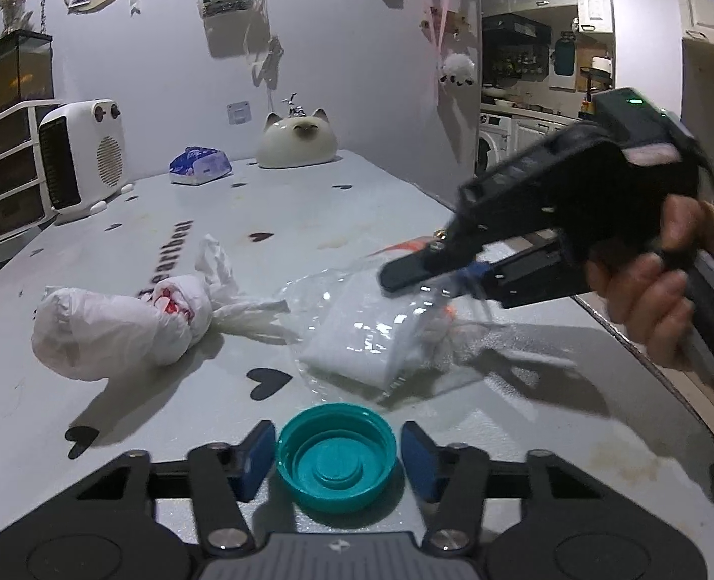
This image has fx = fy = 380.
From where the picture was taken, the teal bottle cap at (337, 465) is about 13.2 centimeters away.
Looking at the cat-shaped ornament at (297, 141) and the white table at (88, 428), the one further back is the cat-shaped ornament.
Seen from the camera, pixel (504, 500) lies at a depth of 13.1 centimeters.
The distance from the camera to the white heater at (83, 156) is 53.9 centimeters.
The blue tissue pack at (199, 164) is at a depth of 66.4 centimeters.
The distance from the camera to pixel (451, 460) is 9.6 centimeters.
